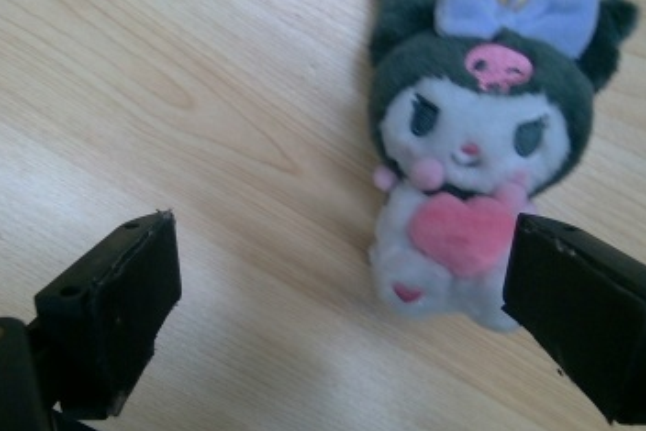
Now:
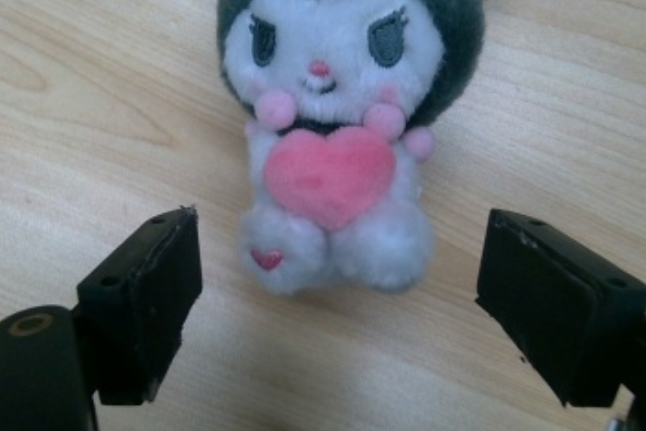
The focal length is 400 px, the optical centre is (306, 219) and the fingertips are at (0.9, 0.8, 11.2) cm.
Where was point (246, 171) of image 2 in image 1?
[367, 210]
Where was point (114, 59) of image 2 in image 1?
[255, 91]
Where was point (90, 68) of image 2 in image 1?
[233, 96]
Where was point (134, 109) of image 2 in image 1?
[267, 137]
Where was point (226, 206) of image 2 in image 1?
[333, 232]
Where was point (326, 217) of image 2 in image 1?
[462, 267]
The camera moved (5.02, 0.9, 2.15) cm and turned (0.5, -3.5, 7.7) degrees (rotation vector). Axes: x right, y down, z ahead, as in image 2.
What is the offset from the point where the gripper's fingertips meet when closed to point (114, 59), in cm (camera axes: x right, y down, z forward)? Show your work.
Match in image 1: (255, 91)
Lens distortion: small
Without the rotation = (255, 91) rotated by (-0.5, 3.5, -7.7) degrees = (263, 102)
Parallax in x = 263 - 114 = 149 px
Pixels from centre = 263 - 306 = -43 px
Depth = (focal length · move right - pixels from centre · move ahead) / parallax = (400 · 5.02 - (-43) · 2.15) / 149 = (2008 - (-92.45)) / 149 = 2100.45 / 149 = 14.1 cm
Right of the camera = (x - centre x) · depth / focal length = (114 - 306) · 14.1 / 400 = -6.8 cm
Down from the camera = (y - centre y) · depth / focal length = (59 - 219) · 14.1 / 400 = -5.6 cm
From the fingertips = (right, down, depth) - fingertips = (-6.8, -5.6, 14.1) - (0.9, 0.8, 11.2) = (-7.7, -6.4, 2.9) cm
Would the fingertips close on that exact spot? no
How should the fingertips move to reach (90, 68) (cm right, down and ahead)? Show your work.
Match in image 1: (233, 96)
Lens distortion: small
Without the rotation = (233, 96) rotated by (-0.5, 3.5, -7.7) degrees = (243, 110)
Parallax in x = 243 - 90 = 153 px
Pixels from centre = 243 - 306 = -63 px
Depth = (focal length · move right - pixels from centre · move ahead) / parallax = (400 · 5.02 - (-63) · 2.15) / 153 = (2008 - (-135.45)) / 153 = 2143.45 / 153 = 14.0 cm
Right of the camera = (x - centre x) · depth / focal length = (90 - 306) · 14.0 / 400 = -7.6 cm
Down from the camera = (y - centre y) · depth / focal length = (68 - 219) · 14.0 / 400 = -5.3 cm
From the fingertips = (right, down, depth) - fingertips = (-7.6, -5.3, 14.0) - (0.9, 0.8, 11.2) = (-8.5, -6.1, 2.8) cm
Would the fingertips close on that exact spot? no
